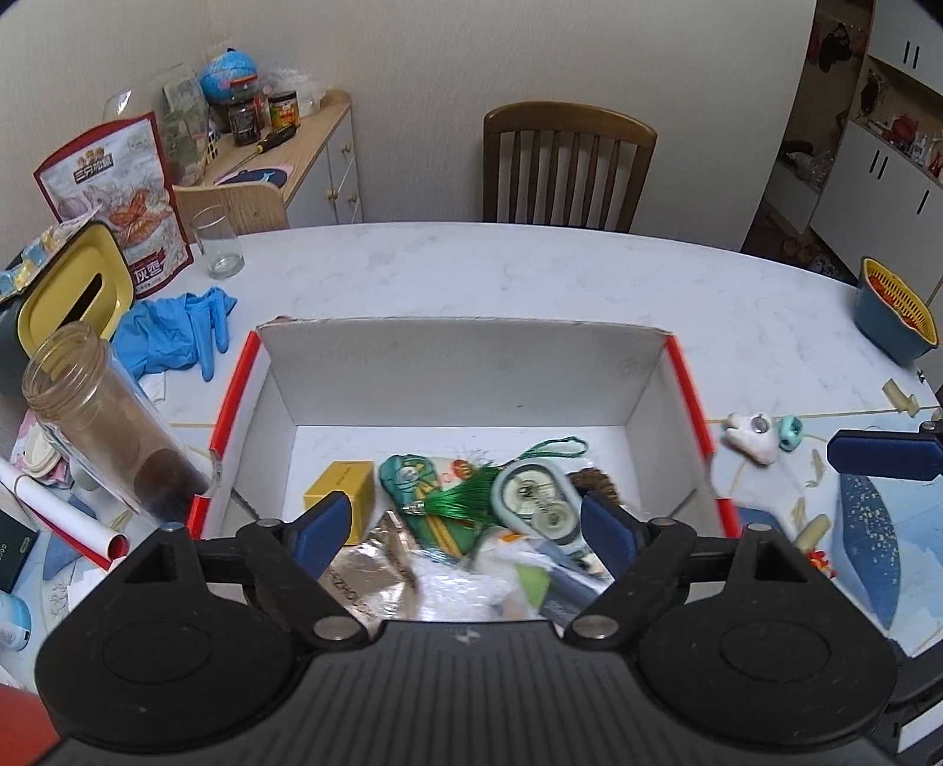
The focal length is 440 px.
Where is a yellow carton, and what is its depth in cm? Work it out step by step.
Position in the image: (352, 477)
Endpoints: (323, 472), (372, 514)
Size in pixels = √((372 − 323)² + (514 − 472)²) = 65 px
Physical size ≈ 4.1 cm
Depth = focal length × physical size ÷ size in pixels = 440 × 4.1 ÷ 65 = 27.8 cm
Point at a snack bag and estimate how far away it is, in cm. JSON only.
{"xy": [132, 163], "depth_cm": 34.1}
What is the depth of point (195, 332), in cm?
37.0
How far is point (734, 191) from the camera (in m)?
1.111
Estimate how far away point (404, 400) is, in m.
0.323
